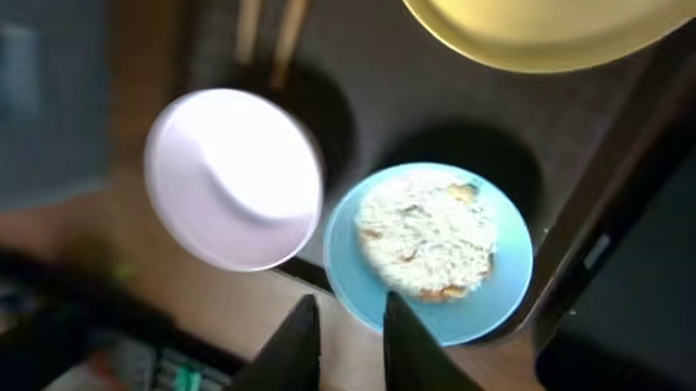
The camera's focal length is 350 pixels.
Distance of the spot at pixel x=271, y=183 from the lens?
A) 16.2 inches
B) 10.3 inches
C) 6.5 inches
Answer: B
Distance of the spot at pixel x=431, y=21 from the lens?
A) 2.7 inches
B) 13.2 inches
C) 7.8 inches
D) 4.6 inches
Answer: C
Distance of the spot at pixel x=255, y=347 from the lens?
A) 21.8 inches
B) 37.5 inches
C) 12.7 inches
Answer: C
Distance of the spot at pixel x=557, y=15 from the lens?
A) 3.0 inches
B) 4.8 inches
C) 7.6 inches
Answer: C
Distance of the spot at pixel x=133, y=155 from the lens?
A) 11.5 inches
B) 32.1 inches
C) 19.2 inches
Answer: A
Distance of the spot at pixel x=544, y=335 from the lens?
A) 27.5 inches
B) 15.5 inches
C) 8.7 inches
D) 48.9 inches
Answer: C
